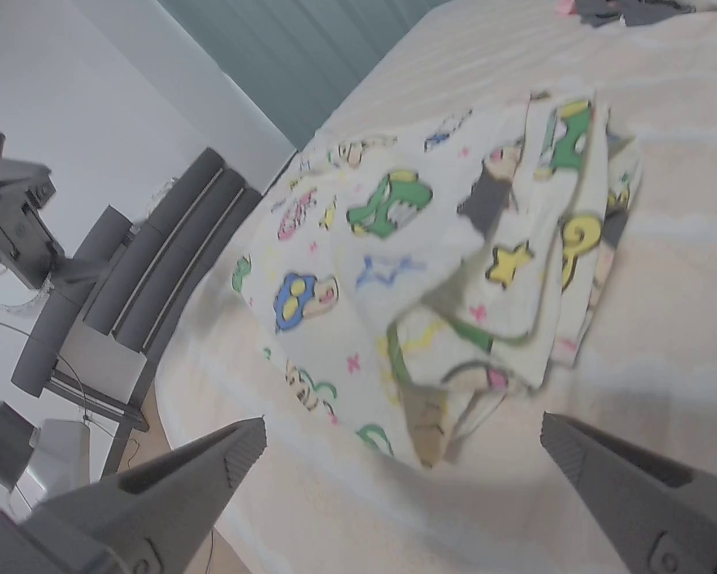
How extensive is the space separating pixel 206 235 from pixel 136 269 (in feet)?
1.461

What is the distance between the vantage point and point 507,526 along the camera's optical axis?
8.2 cm

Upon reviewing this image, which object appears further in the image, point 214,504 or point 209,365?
point 209,365

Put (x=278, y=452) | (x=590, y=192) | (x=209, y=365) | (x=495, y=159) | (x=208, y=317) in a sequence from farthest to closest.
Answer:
(x=208, y=317)
(x=209, y=365)
(x=278, y=452)
(x=495, y=159)
(x=590, y=192)

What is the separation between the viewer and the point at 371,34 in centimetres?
122.5

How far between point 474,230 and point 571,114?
0.072 metres

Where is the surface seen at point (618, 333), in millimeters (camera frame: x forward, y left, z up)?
(90, -101, -20)

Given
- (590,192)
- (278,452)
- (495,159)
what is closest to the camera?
(590,192)

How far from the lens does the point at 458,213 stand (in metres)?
0.114

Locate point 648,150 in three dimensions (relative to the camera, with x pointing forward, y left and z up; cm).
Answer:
(11.2, -16.5, 7.8)

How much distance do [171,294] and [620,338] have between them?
183.2cm

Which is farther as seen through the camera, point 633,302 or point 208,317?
point 208,317

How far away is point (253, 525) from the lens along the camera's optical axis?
0.150m

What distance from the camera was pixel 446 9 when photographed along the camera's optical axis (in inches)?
29.24

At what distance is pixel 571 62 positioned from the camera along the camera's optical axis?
19.3cm

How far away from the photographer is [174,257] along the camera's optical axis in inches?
60.40

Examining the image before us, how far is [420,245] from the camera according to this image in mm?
114

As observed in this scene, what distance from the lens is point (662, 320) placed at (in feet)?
0.263

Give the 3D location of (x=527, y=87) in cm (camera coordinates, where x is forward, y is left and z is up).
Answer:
(21.2, -15.1, 18.4)

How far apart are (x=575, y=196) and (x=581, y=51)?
0.878ft

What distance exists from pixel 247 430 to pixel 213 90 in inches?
84.77

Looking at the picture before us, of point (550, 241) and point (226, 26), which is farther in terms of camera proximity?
point (226, 26)

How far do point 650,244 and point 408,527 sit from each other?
163mm
